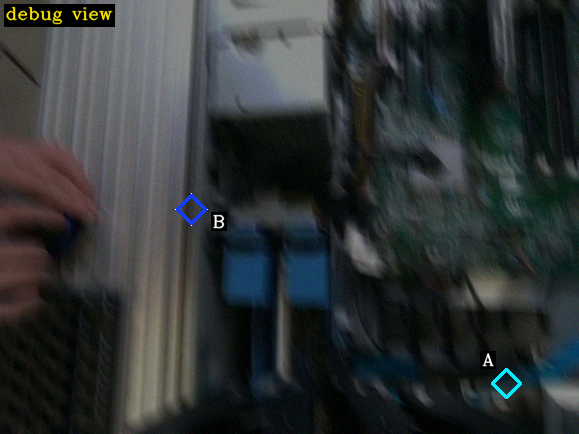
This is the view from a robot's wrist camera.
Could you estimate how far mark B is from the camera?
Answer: approx. 18.2cm
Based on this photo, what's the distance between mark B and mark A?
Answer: approx. 18.2cm
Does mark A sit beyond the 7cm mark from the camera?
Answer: yep
